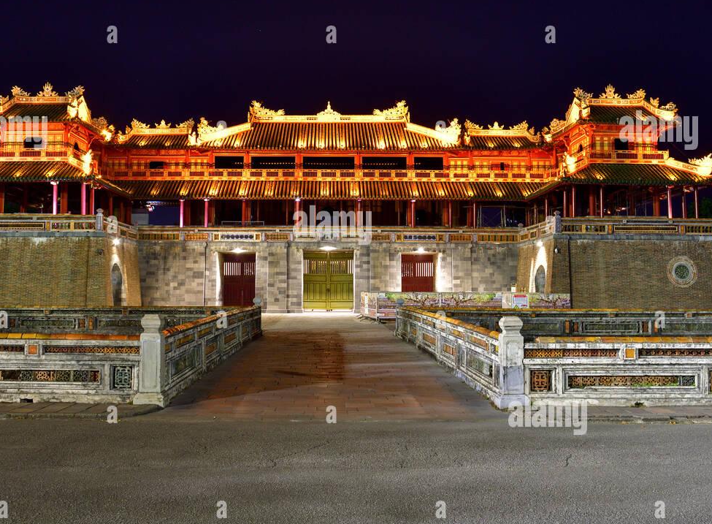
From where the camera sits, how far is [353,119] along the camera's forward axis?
38293 millimetres

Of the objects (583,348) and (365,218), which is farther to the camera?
(365,218)

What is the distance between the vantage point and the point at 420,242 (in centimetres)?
3212

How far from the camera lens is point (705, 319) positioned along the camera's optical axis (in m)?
17.2

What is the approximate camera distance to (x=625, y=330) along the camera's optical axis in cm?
1704

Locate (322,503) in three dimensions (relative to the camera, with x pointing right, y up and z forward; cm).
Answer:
(-27, -189, 439)

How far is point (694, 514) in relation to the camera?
4317mm

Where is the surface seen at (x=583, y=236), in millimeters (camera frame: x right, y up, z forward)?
(11241, 1273, 28223)

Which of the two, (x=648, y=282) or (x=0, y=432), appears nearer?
(x=0, y=432)

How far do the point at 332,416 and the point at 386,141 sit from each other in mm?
30800

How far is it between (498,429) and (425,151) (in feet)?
98.8

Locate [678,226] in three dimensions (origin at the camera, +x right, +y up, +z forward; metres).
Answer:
(16.10, 1.80, 28.70)

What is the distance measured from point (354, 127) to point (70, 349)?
31.8 metres

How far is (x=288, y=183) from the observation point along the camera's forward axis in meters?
34.5

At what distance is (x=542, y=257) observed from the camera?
29.3m

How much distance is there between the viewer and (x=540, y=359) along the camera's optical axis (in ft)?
27.4

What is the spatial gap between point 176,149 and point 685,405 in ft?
107

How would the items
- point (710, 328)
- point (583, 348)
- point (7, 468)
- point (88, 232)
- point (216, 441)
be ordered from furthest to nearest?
1. point (88, 232)
2. point (710, 328)
3. point (583, 348)
4. point (216, 441)
5. point (7, 468)

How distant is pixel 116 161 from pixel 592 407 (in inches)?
1322

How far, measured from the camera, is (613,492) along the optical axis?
478 cm

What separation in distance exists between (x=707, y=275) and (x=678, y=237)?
2.31 metres

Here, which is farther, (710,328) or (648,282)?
(648,282)

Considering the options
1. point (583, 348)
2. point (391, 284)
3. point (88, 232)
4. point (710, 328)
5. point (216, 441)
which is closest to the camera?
point (216, 441)
